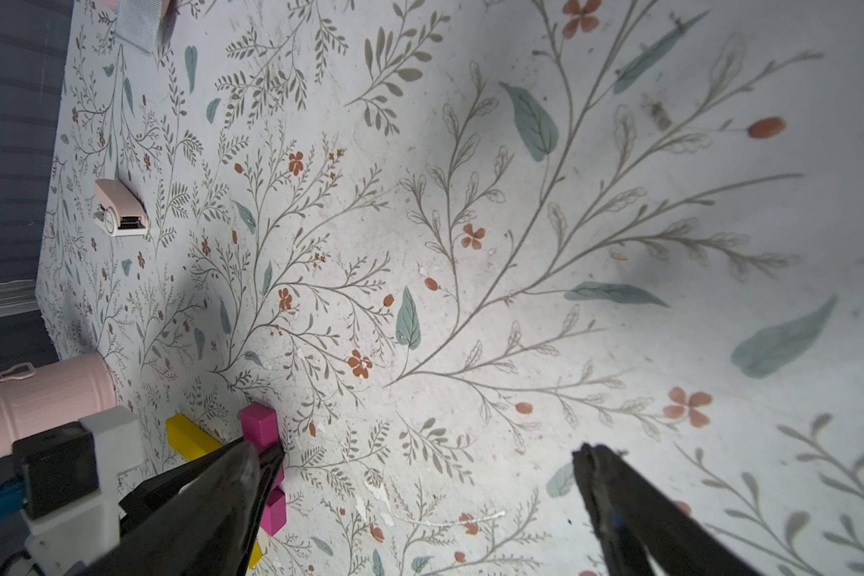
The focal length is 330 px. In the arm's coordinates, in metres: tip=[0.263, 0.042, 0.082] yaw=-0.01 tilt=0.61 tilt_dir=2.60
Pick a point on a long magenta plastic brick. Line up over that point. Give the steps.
Long magenta plastic brick: at (259, 418)
Going straight down, the gripper lands at: (511, 364)
Offset right in the picture ≈ -0.196 m
Offset up in the picture ≈ -0.084 m
Picture right, in the arm's axes = (cos(yaw), sin(yaw)) = (cos(-0.01), sin(-0.01)) = (1.000, -0.010)
Picture up, in the arm's axes = (-sin(yaw), cos(yaw)) = (0.010, 1.000)
Move = offset right × picture right + offset up × picture up = -0.196 × (1.000, -0.010) + (-0.084) × (0.010, 1.000) = (-0.197, -0.082) m
New position = tip + move = (0.263, 0.042) + (-0.197, -0.082) = (0.066, -0.040) m
Distance to move = √((-0.197)² + (-0.082)²) = 0.213 m
Lined up before moving (within 0.02 m)? 0.213 ≥ 0.02, so no
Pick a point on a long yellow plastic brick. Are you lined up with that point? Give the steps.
Long yellow plastic brick: at (189, 441)
Going straight down, the gripper lands at: (511, 364)
Offset right in the picture ≈ -0.321 m
Offset up in the picture ≈ -0.147 m
Picture right, in the arm's axes = (cos(yaw), sin(yaw)) = (cos(-0.01), sin(-0.01)) = (1.000, -0.010)
Picture up, in the arm's axes = (-sin(yaw), cos(yaw)) = (0.010, 1.000)
Move = offset right × picture right + offset up × picture up = -0.321 × (1.000, -0.010) + (-0.147) × (0.010, 1.000) = (-0.322, -0.144) m
New position = tip + move = (0.263, 0.042) + (-0.322, -0.144) = (-0.059, -0.102) m
Distance to move = √((-0.322)² + (-0.144)²) = 0.353 m
Lined up (within 0.02 m)? 0.353 ≥ 0.02, so no
